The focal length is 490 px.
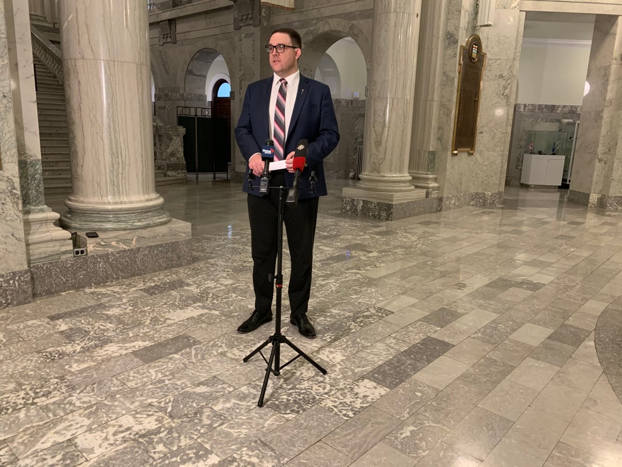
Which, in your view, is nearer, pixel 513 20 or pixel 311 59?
pixel 513 20

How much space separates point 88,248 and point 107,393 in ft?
6.85

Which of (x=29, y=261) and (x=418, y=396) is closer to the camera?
(x=418, y=396)

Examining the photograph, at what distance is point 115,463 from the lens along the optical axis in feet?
7.21

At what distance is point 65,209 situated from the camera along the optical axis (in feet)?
24.5

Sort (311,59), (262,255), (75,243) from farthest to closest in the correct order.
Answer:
1. (311,59)
2. (75,243)
3. (262,255)

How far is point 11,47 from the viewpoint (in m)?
3.88

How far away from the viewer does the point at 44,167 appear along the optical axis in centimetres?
980

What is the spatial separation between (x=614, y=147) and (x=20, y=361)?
450 inches

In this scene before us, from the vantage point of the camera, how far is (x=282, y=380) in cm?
296

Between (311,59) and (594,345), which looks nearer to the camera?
(594,345)

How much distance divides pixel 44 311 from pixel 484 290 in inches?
155

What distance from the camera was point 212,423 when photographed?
8.24 ft

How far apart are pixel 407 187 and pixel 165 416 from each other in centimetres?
669

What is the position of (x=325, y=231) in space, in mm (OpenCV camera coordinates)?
(211, -35, 7316)

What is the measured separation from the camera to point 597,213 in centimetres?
1004

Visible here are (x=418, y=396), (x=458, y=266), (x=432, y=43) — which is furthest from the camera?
(x=432, y=43)

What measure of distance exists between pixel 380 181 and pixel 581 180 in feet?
18.4

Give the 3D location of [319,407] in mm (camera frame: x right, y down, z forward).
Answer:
(47, 948, 2703)

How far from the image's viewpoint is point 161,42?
15672 millimetres

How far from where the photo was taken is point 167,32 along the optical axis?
1539cm

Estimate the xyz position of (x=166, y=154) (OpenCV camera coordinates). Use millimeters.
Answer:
(-3680, -2008, 12562)

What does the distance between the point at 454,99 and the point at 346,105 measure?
7107 millimetres
